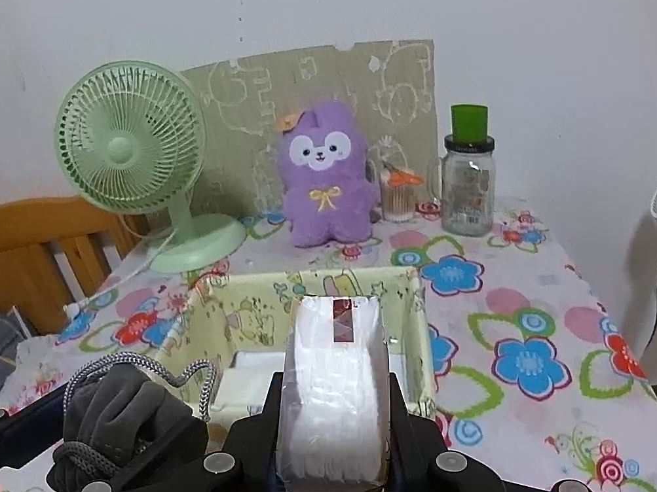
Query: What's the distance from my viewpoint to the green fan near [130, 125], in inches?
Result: The depth is 16.7 inches.
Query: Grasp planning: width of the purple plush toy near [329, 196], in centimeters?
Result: Best guess: 12.2 centimeters.
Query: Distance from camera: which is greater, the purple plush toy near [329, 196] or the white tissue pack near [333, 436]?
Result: It would be the purple plush toy.
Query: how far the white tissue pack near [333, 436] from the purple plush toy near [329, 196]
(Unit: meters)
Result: Around 0.504 meters, point to point.
